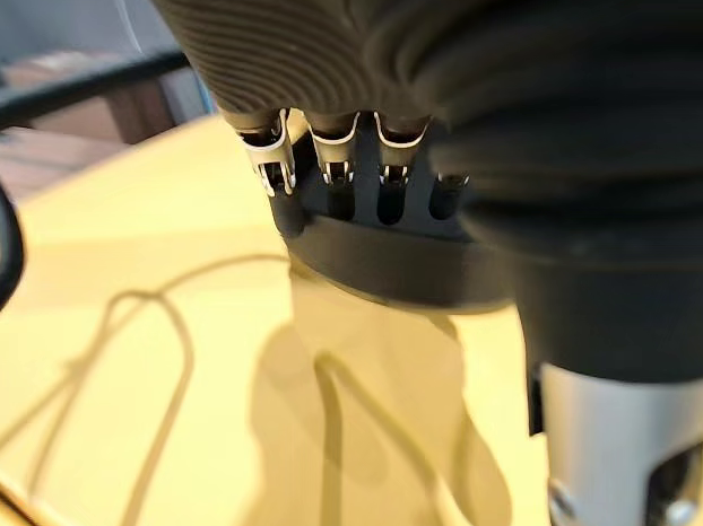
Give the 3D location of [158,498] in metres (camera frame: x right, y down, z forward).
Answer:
(-0.069, 0.084, 0.123)

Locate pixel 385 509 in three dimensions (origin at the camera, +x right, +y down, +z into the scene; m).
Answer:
(0.012, 0.086, 0.118)

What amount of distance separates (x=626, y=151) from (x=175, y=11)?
0.277 ft

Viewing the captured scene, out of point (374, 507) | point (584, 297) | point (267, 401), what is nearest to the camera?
point (584, 297)

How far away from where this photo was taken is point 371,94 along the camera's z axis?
8.3cm

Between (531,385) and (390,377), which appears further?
(390,377)

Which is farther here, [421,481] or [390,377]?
[390,377]

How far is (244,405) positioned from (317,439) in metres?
0.035

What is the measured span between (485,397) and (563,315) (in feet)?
0.311

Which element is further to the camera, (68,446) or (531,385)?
(68,446)

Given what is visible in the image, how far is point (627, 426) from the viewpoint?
61 millimetres

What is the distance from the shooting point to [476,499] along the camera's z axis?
0.119 metres

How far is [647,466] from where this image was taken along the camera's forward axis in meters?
0.061

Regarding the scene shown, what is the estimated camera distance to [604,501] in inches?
2.59

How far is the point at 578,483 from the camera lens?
0.227ft

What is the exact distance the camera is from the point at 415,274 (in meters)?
0.137

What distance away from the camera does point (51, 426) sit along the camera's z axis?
0.143 meters

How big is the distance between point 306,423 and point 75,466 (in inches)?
3.47

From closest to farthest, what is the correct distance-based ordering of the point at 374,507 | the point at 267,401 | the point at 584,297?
the point at 584,297 < the point at 374,507 < the point at 267,401

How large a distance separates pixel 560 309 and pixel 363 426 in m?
0.101

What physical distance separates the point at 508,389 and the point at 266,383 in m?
0.106

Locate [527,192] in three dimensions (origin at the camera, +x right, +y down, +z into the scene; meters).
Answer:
(0.032, -0.013, 0.061)

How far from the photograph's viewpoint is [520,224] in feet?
0.204
